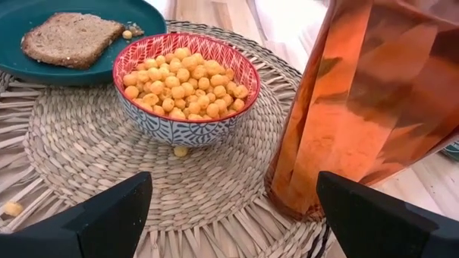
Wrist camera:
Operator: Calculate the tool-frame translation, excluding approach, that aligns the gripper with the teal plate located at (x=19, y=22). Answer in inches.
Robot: Left 9.3 in / up 3.3 in
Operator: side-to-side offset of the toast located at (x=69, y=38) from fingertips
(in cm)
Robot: Left 17.5 cm
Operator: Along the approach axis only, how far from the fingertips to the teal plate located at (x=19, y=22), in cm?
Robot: 21.2 cm
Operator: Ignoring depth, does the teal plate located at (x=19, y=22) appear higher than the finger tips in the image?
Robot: Yes
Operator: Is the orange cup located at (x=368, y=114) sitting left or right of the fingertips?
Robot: Right
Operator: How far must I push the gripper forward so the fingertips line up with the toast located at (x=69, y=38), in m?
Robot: 0.201 m
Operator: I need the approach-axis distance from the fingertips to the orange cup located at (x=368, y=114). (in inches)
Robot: 0.6 in
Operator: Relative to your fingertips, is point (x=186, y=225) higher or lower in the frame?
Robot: Lower
